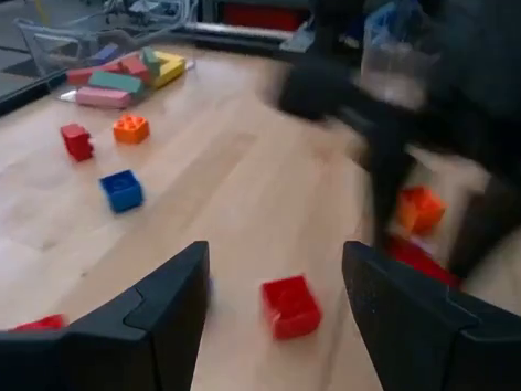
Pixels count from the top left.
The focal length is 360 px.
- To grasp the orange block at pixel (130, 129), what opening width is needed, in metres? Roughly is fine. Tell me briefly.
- I'd estimate 0.04m.
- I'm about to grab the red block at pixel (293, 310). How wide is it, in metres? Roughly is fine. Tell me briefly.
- About 0.03m.
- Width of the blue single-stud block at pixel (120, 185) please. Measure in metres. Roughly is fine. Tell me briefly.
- Best guess: 0.03m.
